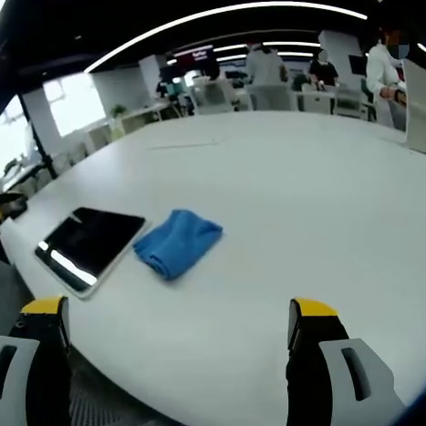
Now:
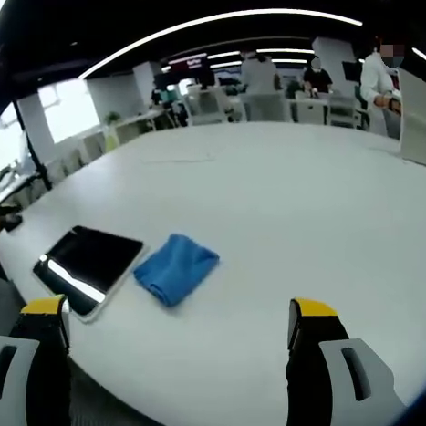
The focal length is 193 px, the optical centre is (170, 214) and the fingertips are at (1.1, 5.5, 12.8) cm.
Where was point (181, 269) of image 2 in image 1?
[183, 241]
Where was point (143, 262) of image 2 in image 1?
[144, 236]
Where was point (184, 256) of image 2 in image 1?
[187, 229]
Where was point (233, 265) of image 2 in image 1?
[236, 240]
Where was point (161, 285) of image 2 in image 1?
[162, 257]
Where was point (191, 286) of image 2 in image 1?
[193, 259]
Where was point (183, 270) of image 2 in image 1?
[185, 242]
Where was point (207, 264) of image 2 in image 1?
[210, 236]
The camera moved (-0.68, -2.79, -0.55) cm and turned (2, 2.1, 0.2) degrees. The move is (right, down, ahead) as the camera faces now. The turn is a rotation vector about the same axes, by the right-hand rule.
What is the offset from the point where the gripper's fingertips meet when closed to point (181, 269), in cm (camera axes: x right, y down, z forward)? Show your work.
In image 1: (183, 241)
Lens distortion: too large to triangulate
Estimated depth ≈ 22.8 cm
Right of the camera ≈ 1.4 cm
Down from the camera ≈ 6.7 cm
From the fingertips = (right, down, depth) − fingertips = (1.4, 6.7, 22.8) − (1.1, 5.5, 12.8) = (0.3, 1.2, 10.0) cm
Between the fingers? no
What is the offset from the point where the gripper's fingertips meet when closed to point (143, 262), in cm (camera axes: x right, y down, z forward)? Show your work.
In image 1: (144, 236)
Lens distortion: small
Corrected for the turn = (144, 236) rotated by (-2, -2.1, -0.2) degrees = (137, 243)
Parallax in y = 243 − 262 = -19 px
Pixels from centre = 243 − 214 = 29 px
Depth = (focal length × move down − pixels from centre × move ahead) ÷ parallax = (193 × (-2.79) − 29 × (-0.55)) ÷ (-19) = (-538.47 − (-15.95)) ÷ (-19) = -522.52 ÷ (-19) = 27.5 cm
Right of the camera ≈ -3.9 cm
Down from the camera ≈ 7.0 cm
From the fingertips = (right, down, depth) − fingertips = (-3.9, 7.0, 27.5) − (1.1, 5.5, 12.8) = (-5.0, 1.5, 14.7) cm
Between the fingers? no
